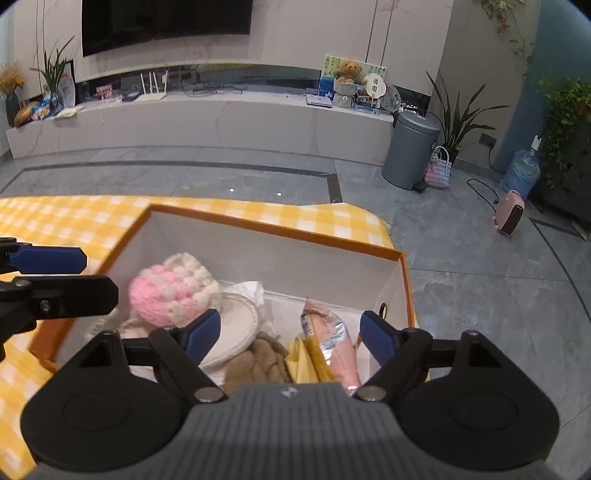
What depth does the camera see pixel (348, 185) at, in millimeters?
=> Approx. 1385mm
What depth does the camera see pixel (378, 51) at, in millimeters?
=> Approx. 1295mm
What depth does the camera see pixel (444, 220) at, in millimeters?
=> Approx. 1269mm
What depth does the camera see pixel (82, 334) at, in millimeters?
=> Approx. 190mm
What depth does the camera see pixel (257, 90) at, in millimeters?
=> Approx. 1511mm
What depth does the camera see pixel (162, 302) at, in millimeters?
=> Approx. 245mm
